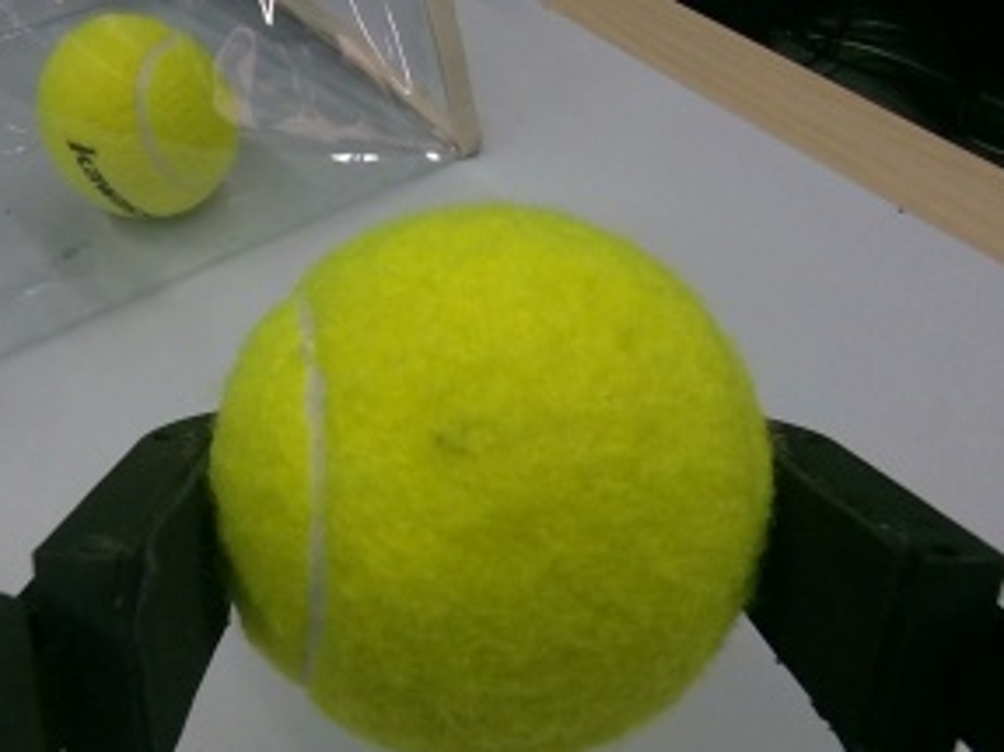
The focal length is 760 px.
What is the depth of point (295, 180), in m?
0.302
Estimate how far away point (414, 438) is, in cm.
7.0
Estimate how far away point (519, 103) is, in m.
0.335
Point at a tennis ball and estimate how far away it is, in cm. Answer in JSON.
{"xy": [491, 449], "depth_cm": 6.9}
